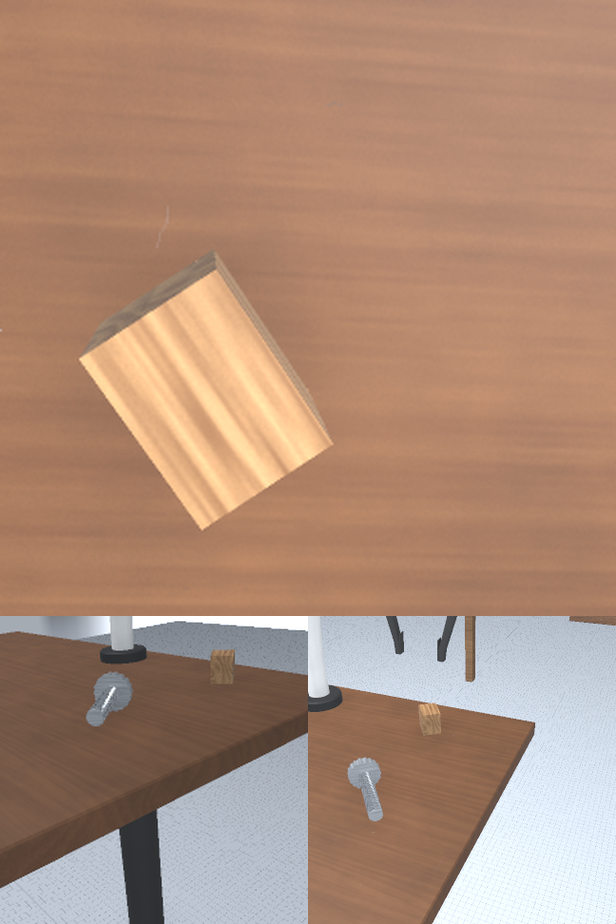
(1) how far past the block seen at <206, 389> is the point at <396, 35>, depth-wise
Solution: 3.3 cm.
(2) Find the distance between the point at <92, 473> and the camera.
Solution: 23.1 cm.
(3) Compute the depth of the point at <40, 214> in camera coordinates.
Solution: 21.9 cm.
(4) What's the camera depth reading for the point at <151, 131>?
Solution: 21.9 cm.
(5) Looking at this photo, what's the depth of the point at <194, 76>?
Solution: 21.8 cm.
